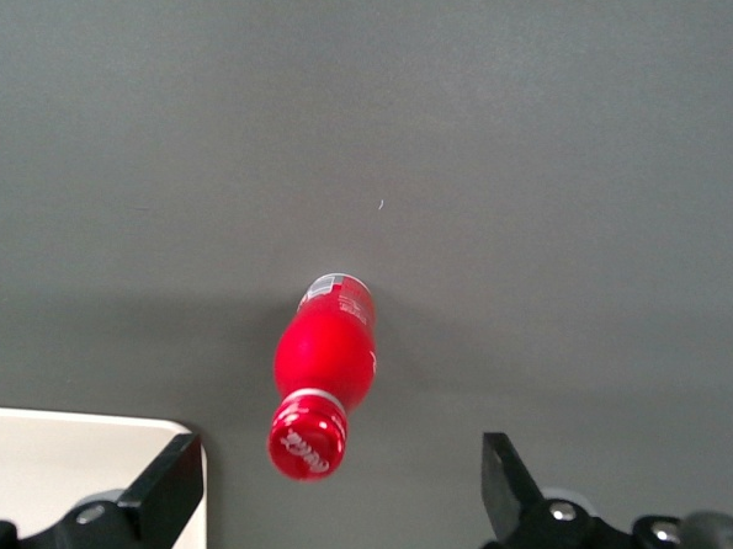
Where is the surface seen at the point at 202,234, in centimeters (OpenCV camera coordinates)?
(-11.6, -2.8, 33.5)

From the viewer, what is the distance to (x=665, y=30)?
31.1cm

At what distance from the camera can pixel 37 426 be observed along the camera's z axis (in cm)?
36.3

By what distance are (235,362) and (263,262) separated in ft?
0.261

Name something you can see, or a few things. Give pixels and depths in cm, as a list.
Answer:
- coke bottle (318,377): 19.7 cm

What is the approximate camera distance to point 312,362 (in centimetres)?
20.4

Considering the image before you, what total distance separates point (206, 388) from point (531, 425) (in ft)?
0.825

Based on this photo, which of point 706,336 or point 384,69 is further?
point 706,336

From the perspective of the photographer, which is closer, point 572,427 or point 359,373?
point 359,373

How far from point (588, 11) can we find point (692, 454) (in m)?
0.342

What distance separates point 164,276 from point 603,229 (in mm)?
316

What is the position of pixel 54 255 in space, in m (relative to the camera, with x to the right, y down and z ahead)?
(-0.224, -0.014, 0.338)

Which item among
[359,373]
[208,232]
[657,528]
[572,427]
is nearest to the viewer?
[657,528]

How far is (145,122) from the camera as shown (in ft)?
1.050

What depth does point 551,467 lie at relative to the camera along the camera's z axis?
0.373 metres

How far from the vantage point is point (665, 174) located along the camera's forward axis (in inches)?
12.96

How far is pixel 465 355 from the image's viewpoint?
354 millimetres

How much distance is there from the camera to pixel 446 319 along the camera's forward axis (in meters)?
0.349
